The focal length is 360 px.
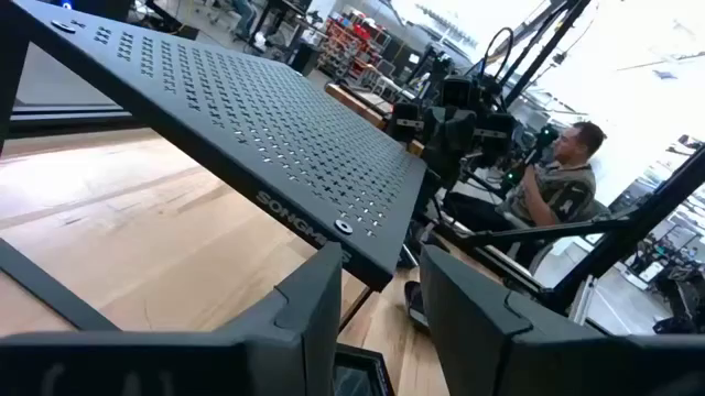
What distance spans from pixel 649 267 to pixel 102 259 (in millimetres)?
4623

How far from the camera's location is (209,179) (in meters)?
0.43

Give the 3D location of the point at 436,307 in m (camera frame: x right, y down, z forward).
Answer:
(0.021, 0.027, 0.091)

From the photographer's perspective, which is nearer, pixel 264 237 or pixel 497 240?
pixel 264 237

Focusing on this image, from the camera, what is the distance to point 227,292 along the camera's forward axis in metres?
0.30

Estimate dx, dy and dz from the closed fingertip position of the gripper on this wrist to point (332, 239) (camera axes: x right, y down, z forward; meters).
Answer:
(-0.020, -0.002, 0.046)

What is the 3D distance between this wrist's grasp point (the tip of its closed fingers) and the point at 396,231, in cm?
8.4

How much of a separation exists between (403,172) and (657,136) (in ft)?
13.90

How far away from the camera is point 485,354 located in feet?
0.22

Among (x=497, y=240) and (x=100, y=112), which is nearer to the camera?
(x=100, y=112)

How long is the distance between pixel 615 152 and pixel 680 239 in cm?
104.5

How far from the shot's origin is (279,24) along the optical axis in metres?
3.83

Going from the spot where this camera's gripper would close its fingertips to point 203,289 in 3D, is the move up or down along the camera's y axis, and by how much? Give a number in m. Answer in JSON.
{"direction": "down", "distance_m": 0.054}

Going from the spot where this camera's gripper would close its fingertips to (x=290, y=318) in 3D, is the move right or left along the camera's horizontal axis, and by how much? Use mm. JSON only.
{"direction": "left", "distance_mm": 21}

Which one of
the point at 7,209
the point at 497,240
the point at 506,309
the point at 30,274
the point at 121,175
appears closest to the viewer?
the point at 506,309

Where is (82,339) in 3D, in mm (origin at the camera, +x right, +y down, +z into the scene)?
(-26, 13, 34)

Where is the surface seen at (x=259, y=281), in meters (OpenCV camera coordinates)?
(-0.091, 0.076, 0.338)

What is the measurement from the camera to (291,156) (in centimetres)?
19.8

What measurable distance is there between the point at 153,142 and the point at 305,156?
0.31 m

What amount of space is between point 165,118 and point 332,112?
8.11 inches

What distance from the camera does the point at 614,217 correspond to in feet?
2.23

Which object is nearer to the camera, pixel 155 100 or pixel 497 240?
pixel 155 100

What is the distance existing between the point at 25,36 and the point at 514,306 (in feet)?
0.77

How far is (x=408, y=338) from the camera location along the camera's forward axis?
0.39 metres

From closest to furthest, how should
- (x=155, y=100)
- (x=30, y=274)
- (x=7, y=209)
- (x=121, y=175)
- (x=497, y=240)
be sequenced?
1. (x=155, y=100)
2. (x=30, y=274)
3. (x=7, y=209)
4. (x=121, y=175)
5. (x=497, y=240)

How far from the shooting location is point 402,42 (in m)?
3.78

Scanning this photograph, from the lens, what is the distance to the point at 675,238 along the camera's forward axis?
11.366 ft
